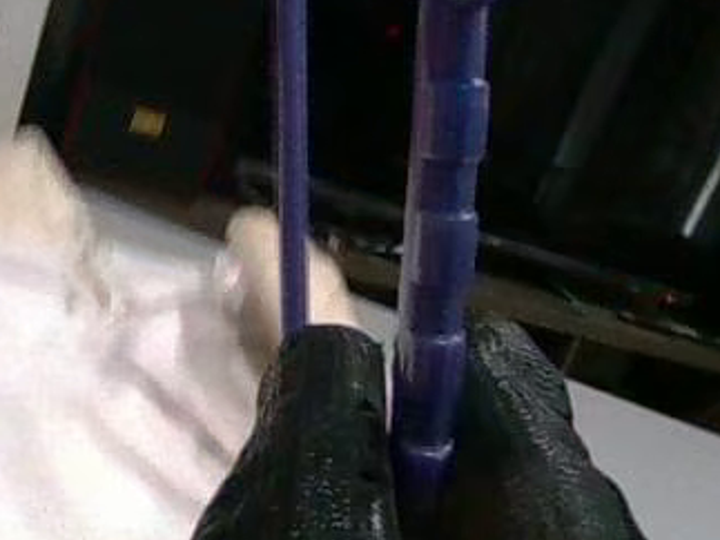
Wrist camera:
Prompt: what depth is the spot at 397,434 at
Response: Around 3 inches.

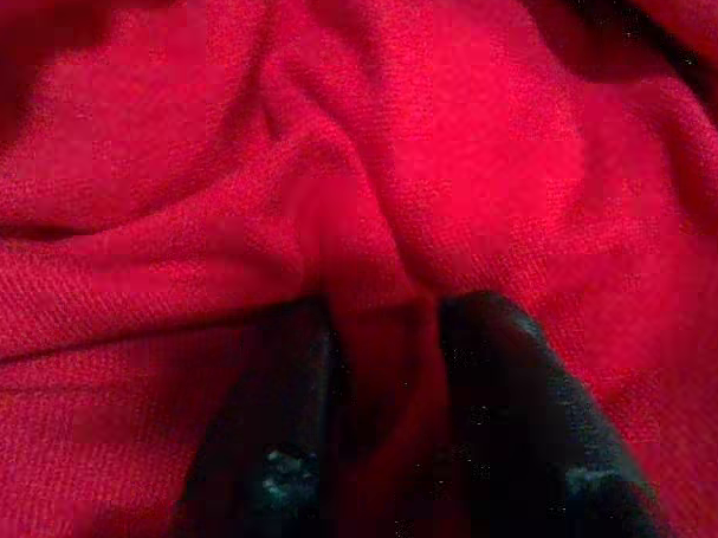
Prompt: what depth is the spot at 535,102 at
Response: Around 4 inches.

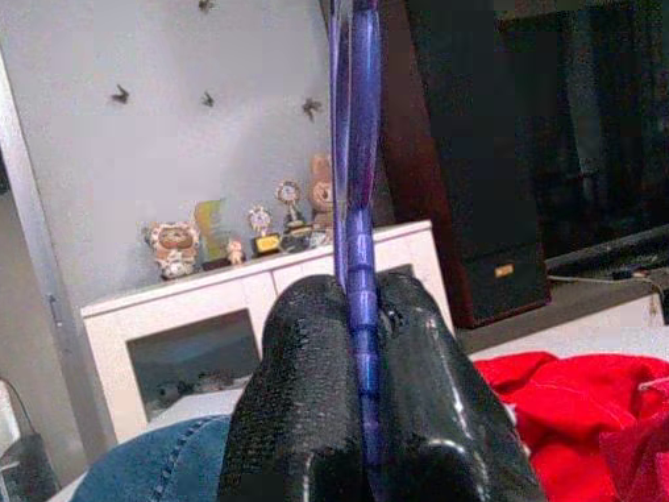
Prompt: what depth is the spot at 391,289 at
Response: Around 3 inches.

